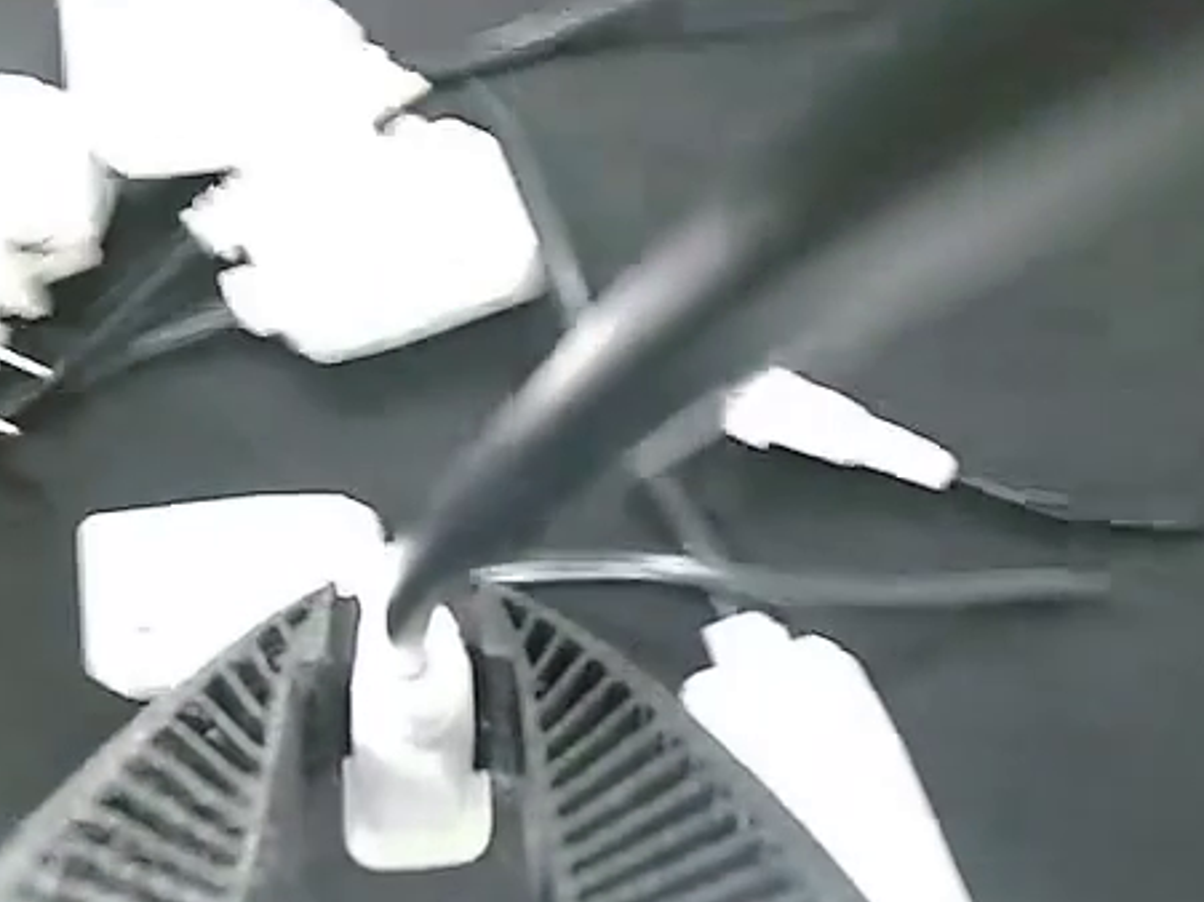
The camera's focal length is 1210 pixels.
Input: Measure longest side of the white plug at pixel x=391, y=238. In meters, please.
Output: 0.062 m
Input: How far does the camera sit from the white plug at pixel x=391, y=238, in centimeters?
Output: 22.8 cm
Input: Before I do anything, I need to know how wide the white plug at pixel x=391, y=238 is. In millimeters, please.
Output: 42 mm
